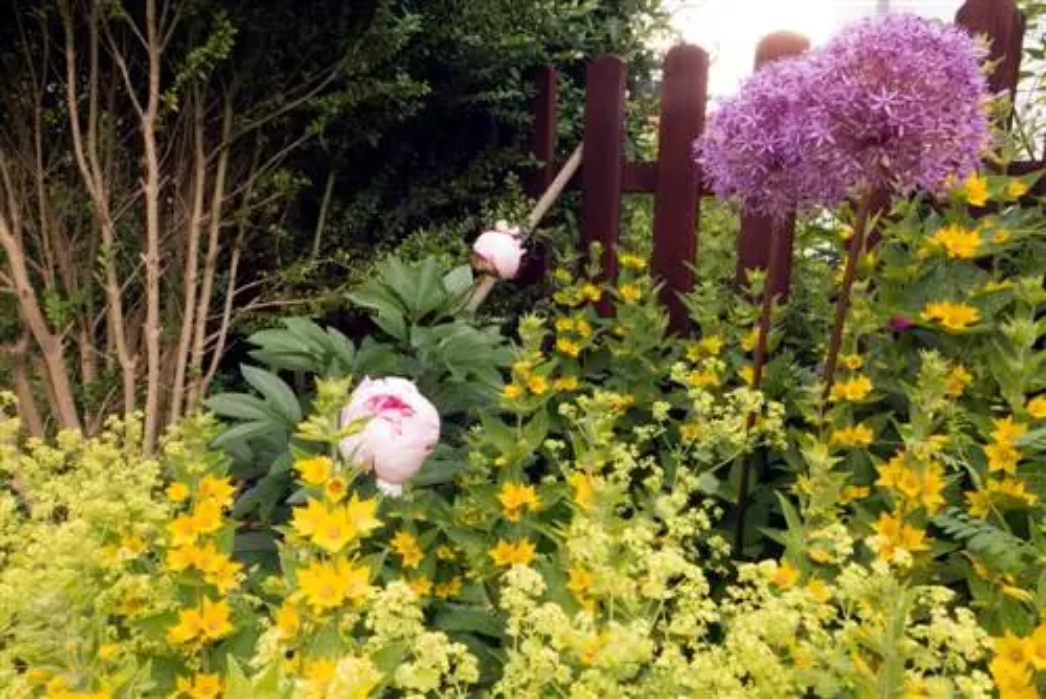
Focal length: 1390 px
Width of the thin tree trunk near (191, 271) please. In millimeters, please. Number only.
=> 12
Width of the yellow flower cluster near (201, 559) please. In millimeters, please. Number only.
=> 62
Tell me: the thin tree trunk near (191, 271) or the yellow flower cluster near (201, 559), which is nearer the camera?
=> yellow flower cluster
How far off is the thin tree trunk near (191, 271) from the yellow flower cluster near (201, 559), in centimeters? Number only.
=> 69.6
